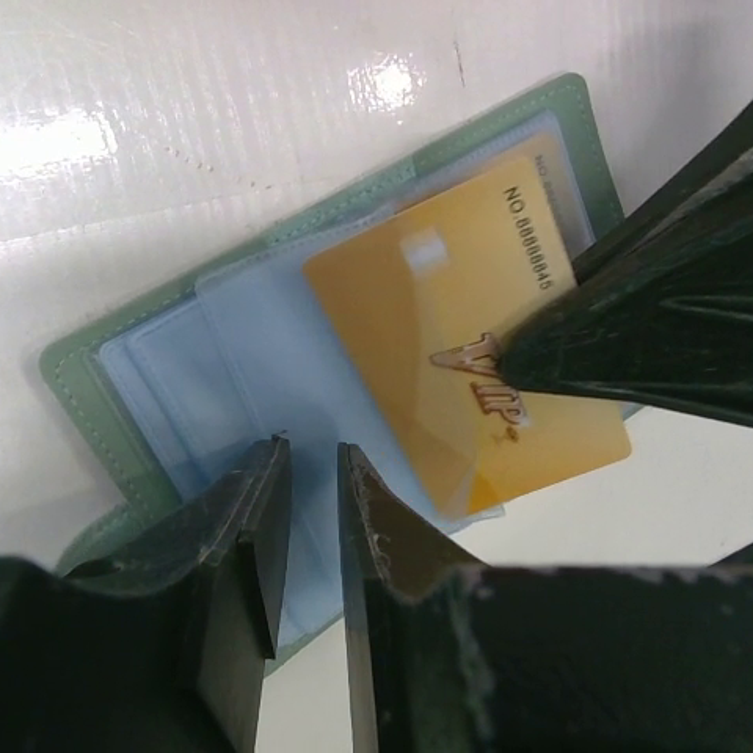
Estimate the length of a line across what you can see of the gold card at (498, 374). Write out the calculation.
Real size ≈ 7.8 cm
Edges: (414, 206), (552, 482)
Size in pixels = sqrt((552 - 414)^2 + (482 - 206)^2) = 309 px
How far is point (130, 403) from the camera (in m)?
0.138
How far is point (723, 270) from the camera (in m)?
0.118
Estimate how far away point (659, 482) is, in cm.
21.6
